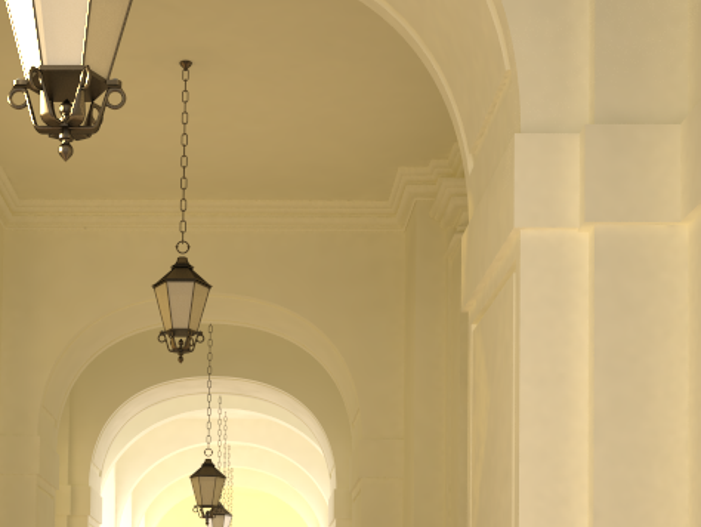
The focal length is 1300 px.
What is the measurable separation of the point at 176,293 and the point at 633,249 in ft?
18.0

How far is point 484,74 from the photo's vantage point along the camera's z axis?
6906 mm

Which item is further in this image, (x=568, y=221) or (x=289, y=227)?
(x=289, y=227)

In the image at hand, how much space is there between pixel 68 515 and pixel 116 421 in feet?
5.59

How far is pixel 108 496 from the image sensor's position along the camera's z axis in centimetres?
2711

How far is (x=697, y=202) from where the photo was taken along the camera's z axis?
5.81m

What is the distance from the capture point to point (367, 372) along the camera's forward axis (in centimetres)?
1455

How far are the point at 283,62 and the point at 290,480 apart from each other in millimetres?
20979

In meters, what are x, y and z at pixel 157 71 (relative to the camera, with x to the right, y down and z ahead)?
(-1.67, -1.60, 11.70)

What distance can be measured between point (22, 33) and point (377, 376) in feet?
34.0

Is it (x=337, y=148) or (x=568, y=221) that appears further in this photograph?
(x=337, y=148)

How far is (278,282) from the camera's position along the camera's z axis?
14774mm

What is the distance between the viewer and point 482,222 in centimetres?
689

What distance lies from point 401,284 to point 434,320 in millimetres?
1222

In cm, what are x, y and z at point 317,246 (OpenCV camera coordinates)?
(-37, -18, 1492)

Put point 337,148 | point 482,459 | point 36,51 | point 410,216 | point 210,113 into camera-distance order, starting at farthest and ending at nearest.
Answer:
point 410,216 > point 337,148 > point 210,113 > point 482,459 > point 36,51

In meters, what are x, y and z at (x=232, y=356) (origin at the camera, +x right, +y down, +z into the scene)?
(-1.69, 1.30, 19.08)

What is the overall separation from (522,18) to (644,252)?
1205mm

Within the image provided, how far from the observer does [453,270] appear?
1358cm

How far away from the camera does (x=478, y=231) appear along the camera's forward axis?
23.0 ft

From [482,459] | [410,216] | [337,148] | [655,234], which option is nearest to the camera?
[655,234]

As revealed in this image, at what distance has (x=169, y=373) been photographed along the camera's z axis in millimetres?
18946
